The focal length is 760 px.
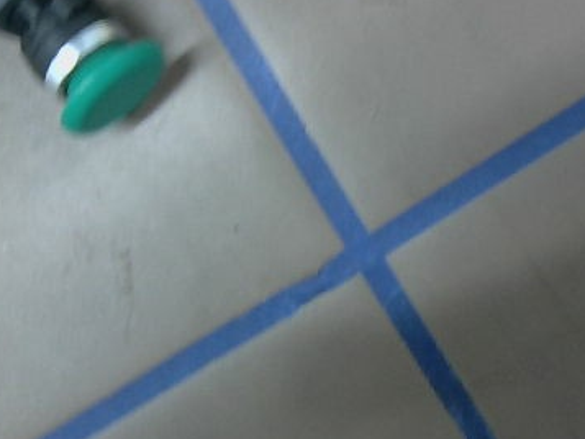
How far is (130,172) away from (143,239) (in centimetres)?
2.4

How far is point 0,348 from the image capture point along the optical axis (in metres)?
0.29

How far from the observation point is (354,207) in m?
0.27

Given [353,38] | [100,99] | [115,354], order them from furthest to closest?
[115,354]
[353,38]
[100,99]

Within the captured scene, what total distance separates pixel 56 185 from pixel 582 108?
18.7 cm

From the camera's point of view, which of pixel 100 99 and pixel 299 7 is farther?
pixel 299 7

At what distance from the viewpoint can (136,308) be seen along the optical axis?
0.28m

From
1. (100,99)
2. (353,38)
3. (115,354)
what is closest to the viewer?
(100,99)

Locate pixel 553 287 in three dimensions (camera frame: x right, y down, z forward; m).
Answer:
(0.094, 0.025, 0.268)

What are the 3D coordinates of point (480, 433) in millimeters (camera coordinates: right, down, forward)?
(70, 80, 277)

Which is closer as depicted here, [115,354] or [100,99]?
[100,99]

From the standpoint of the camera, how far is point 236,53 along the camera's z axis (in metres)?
0.27

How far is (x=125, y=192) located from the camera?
0.28 metres

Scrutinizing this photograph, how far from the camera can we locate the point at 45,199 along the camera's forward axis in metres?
0.28

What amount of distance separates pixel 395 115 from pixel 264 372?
10.5 centimetres

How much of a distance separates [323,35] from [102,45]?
0.07 m

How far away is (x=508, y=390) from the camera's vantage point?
0.899 feet

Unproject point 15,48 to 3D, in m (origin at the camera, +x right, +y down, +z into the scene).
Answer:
(-0.095, -0.059, 0.274)

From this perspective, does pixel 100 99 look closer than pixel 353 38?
Yes

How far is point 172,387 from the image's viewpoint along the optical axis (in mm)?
284

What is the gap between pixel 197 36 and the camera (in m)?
0.27

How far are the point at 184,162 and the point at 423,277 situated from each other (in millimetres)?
94

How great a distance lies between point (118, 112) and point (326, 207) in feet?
0.25
